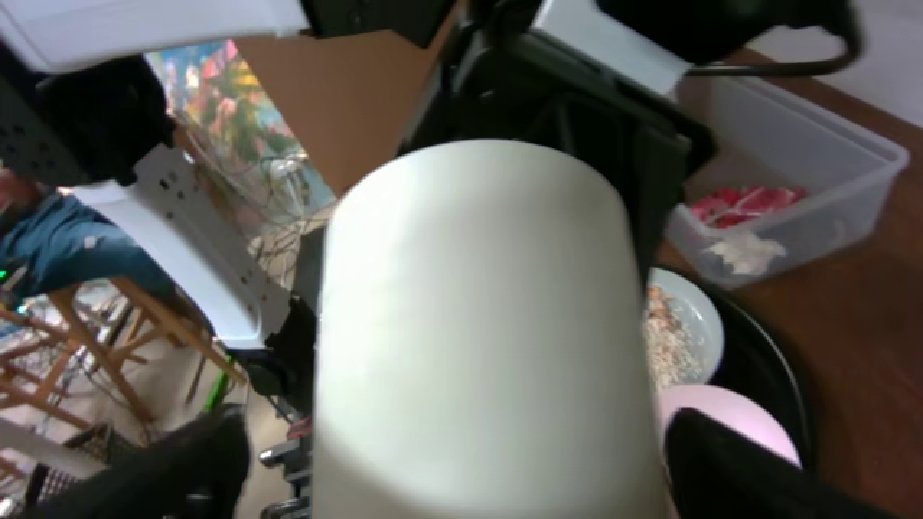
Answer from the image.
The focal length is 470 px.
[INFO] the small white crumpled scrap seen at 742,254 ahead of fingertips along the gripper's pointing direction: 338 mm.
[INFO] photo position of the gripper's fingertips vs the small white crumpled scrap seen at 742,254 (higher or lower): Lower.
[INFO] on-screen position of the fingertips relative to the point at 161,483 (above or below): Above.
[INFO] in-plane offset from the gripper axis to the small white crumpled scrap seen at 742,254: Right by 270 mm / down by 110 mm.
